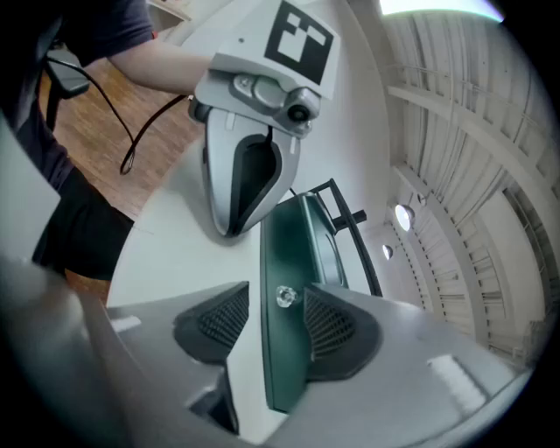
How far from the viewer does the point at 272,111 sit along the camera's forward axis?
0.295ft

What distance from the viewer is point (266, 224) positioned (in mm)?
167

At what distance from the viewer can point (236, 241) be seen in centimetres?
12.7

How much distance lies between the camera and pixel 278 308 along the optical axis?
110 millimetres

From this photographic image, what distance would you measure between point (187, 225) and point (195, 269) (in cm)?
3.4

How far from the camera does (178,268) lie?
7.0 centimetres

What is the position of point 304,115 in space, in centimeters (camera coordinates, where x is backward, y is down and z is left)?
(-8.9, -8.7, -1.9)

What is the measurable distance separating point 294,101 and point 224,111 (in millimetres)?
53

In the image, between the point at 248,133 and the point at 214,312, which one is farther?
the point at 248,133

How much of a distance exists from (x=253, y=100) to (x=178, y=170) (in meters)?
0.087

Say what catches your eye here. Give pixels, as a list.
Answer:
- small clear knob (286,296)

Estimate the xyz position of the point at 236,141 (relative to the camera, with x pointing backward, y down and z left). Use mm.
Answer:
(-91, -63, 34)

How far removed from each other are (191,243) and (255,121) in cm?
11.0

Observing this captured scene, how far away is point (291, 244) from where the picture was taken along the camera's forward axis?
0.136 metres

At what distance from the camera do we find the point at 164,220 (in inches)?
2.93

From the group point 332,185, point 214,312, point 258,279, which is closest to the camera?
point 214,312

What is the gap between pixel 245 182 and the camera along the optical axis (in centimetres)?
12.1
